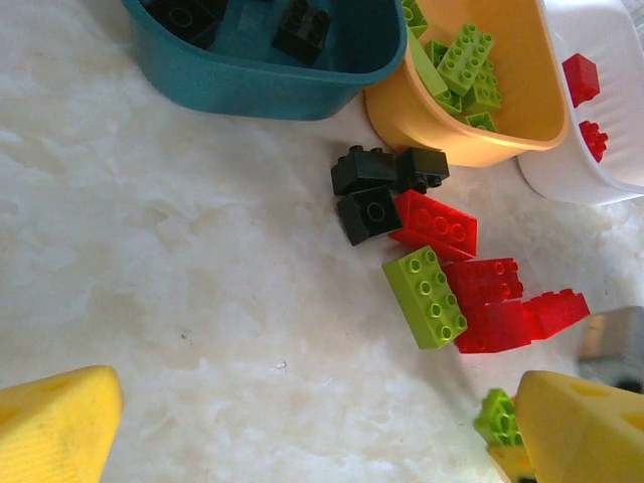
For a straight-on approach to the dark teal tub @ column 243, row 77, shift the end effector 0.039 metres left and 0.060 metres up.
The orange-yellow tub @ column 530, row 121 sits 0.329 metres from the gripper's fingertips.
The lateral move that lines the hand up with the lime green lego @ column 417, row 279 is 0.066 metres right.
The straight-line distance between the gripper tips and the green brick @ column 495, row 423 is 0.206 metres.
